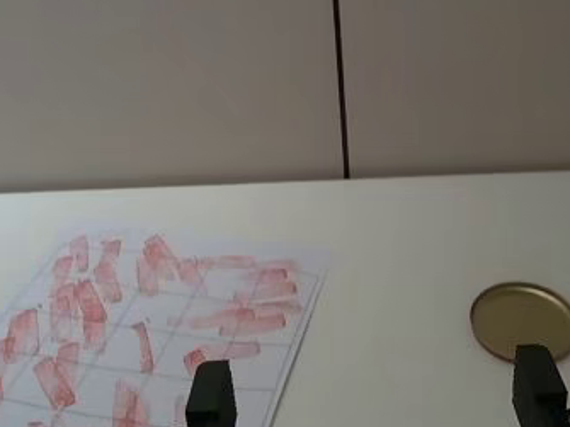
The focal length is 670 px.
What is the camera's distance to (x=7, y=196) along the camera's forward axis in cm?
56.4

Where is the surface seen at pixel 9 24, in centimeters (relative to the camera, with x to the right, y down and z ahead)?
(-19.7, -13.6, 50.0)

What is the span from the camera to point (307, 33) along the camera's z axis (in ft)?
1.554

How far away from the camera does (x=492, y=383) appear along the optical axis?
36.9cm

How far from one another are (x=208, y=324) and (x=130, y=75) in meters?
0.205

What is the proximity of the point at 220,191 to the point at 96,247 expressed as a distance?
10.4 centimetres

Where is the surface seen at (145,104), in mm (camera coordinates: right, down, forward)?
(-106, -84, 527)

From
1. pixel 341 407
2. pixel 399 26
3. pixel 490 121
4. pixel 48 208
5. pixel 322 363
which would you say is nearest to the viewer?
pixel 341 407

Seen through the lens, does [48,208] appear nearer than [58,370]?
No

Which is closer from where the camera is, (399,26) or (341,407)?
(341,407)

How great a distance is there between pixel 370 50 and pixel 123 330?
0.253 metres

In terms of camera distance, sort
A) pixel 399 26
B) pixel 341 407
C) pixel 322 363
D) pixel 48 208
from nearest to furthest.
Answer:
pixel 341 407, pixel 322 363, pixel 399 26, pixel 48 208

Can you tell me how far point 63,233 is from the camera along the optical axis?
1.687ft

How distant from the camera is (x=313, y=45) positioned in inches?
18.84

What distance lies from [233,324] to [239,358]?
0.028 metres

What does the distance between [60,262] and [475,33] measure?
1.091 ft

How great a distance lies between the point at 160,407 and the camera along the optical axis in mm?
381

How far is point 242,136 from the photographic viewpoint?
53.4 cm

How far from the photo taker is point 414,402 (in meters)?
0.365

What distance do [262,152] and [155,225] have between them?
0.102 meters

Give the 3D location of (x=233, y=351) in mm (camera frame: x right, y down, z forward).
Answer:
(-30, 82, 407)

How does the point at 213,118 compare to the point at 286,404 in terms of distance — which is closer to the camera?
the point at 286,404

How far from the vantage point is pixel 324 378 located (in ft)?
1.262
